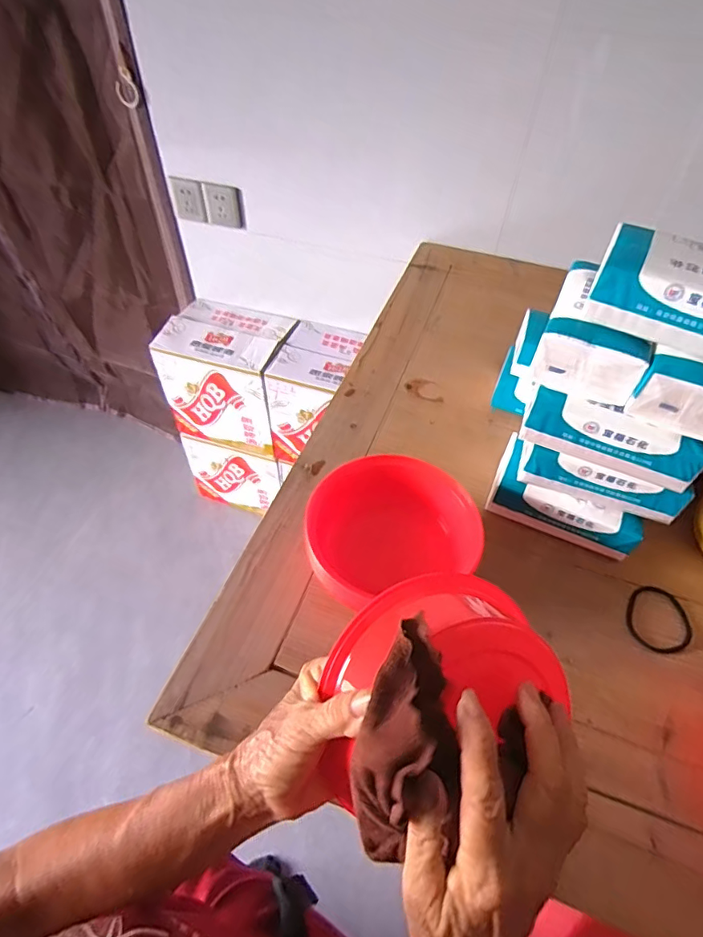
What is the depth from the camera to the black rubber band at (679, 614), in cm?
51.7
